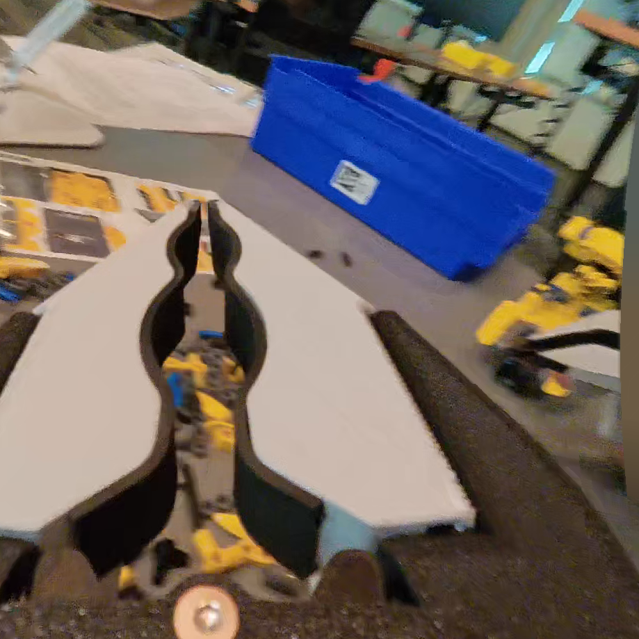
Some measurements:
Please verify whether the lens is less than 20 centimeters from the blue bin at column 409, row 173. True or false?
false
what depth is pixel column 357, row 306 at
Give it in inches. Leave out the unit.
4.0
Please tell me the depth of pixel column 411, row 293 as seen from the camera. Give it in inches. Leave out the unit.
20.0
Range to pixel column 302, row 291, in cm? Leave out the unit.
10.2
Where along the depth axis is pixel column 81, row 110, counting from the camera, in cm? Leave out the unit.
49.2
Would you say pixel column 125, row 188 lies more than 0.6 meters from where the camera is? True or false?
false
